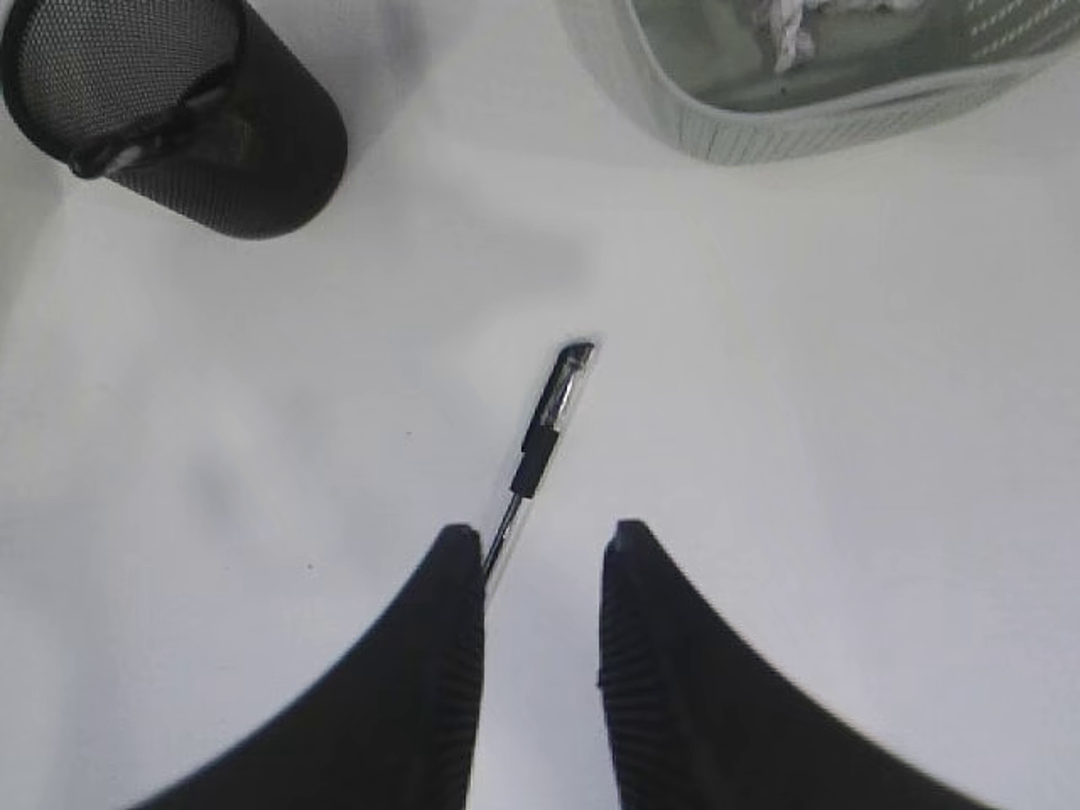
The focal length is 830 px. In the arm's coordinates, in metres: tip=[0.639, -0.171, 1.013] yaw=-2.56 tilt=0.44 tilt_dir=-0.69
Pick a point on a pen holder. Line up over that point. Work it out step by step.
Pen holder: at (144, 88)
Where the gripper would land: (596, 430)
Error right in the picture ≈ -0.180 m
Error up in the picture ≈ 0.138 m
Picture right, in the arm's axes = (cos(yaw), sin(yaw)) = (cos(-2.56), sin(-2.56)) = (-0.836, -0.549)
Picture up, in the arm's axes = (-sin(yaw), cos(yaw)) = (0.549, -0.836)
Move = error right * picture right + error up * picture up = -0.180 * (-0.836, -0.549) + 0.138 * (0.549, -0.836) = (0.226, -0.017) m
Target = tip + move = (0.639, -0.171) + (0.226, -0.017) = (0.865, -0.188) m
Distance to move = sqrt(0.226^2 + (-0.017)^2) = 0.227 m
Lined up to begin with (within 0.02 m)? 0.227 >= 0.02, so no
